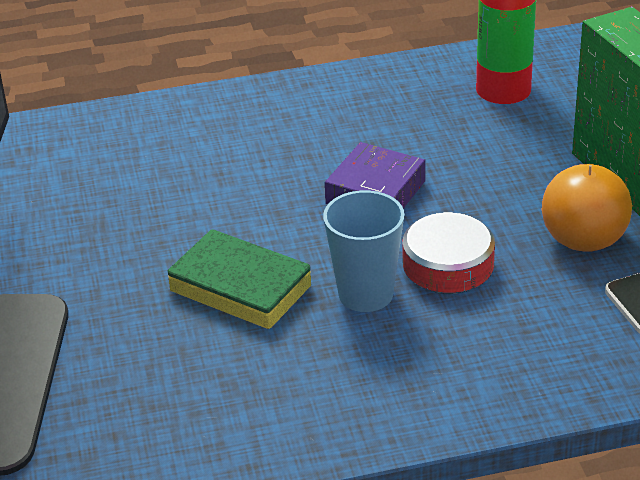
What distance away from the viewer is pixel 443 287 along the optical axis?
53.50 inches

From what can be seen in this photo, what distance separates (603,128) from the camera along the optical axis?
1.460m

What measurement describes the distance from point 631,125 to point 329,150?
0.320m

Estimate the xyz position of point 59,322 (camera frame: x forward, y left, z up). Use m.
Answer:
(1.343, 0.234, -0.074)

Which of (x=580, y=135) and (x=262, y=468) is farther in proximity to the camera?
(x=580, y=135)

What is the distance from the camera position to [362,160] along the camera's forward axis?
58.67 inches

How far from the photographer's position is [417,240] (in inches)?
54.15

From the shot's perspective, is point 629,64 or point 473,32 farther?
point 473,32

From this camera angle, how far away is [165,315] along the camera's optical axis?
1360 mm

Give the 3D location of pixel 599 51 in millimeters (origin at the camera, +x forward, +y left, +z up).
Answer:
(1424, -267, 180)

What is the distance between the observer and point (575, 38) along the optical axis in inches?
67.37

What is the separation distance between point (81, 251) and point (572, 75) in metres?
0.584

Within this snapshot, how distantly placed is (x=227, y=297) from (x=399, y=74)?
435 mm

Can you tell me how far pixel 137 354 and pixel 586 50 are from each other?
1.713 feet

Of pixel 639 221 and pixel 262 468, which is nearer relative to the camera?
pixel 262 468

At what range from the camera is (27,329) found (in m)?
1.338

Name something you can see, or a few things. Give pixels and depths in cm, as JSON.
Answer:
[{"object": "sponge", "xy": [240, 278], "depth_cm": 135.8}, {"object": "can", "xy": [448, 253], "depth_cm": 135.9}]

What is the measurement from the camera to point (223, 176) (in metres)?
1.527
